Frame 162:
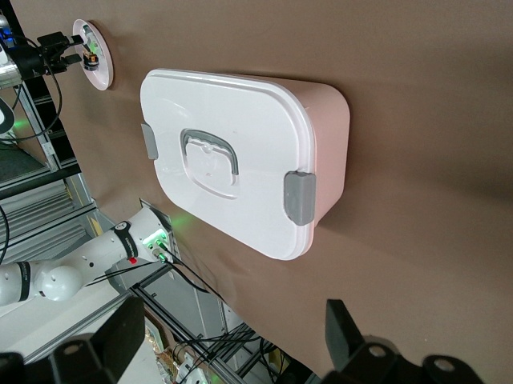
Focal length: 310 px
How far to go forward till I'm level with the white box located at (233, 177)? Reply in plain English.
Roughly 26 centimetres.
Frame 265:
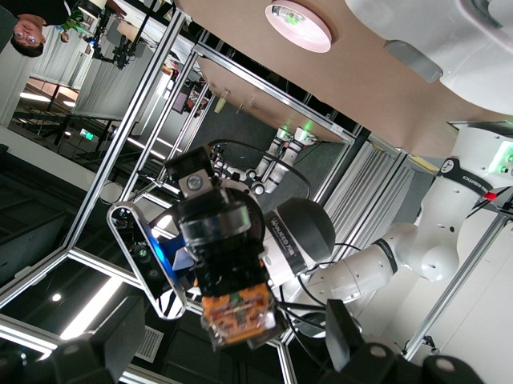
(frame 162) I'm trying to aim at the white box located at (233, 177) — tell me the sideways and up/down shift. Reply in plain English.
2 centimetres to the left and 5 centimetres up.
